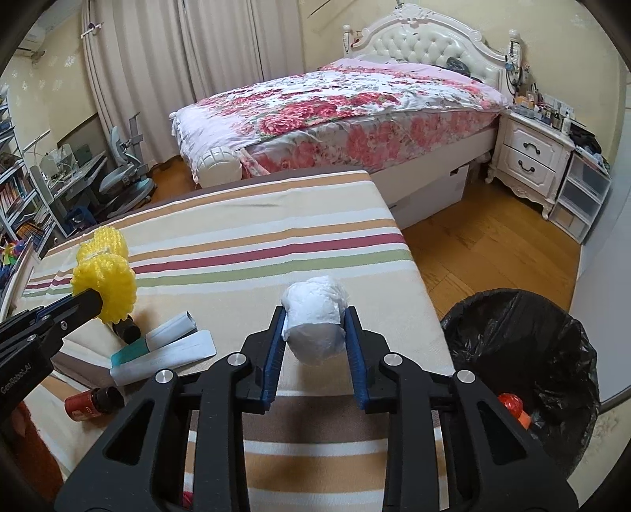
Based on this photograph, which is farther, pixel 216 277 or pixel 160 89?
pixel 160 89

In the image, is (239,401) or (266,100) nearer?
(239,401)

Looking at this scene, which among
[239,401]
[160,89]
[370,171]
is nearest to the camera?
[239,401]

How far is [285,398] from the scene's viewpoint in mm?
123

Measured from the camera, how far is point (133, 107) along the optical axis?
5.215 ft

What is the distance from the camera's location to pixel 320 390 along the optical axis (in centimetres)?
12.4

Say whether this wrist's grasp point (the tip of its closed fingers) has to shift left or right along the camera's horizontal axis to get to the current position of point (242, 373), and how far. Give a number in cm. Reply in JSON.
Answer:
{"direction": "left", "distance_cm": 2.6}

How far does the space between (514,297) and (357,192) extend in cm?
22.8

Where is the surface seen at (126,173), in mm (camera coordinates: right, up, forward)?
(-1598, 677, 1492)

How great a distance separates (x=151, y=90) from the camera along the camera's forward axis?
1.609 metres

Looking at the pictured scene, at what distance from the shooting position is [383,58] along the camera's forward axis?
5.237 feet

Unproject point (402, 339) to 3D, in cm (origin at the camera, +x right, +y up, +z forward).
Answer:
(5.4, -5.3, 13.9)

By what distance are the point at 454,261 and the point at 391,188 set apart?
447 mm

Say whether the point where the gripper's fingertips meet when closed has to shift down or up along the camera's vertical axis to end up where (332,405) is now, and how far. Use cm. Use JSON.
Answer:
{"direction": "down", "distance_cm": 4.8}

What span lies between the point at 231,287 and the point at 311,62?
10.810 feet

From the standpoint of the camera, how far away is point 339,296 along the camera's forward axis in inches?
4.38

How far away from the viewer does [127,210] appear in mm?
1615

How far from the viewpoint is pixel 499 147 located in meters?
1.103

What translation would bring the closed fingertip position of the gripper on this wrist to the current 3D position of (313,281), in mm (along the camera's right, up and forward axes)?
(-3, 24, -13)

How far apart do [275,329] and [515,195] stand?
1813mm

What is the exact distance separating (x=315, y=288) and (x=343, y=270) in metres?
0.075

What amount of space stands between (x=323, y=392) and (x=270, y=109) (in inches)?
26.27

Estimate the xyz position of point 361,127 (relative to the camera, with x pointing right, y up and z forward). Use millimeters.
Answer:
(122, 341, 582)

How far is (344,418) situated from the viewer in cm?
11.1

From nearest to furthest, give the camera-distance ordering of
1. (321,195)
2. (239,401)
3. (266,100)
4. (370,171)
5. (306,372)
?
(239,401) → (306,372) → (321,195) → (370,171) → (266,100)

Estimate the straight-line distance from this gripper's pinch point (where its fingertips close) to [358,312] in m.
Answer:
0.039

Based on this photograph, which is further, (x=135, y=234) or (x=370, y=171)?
(x=370, y=171)
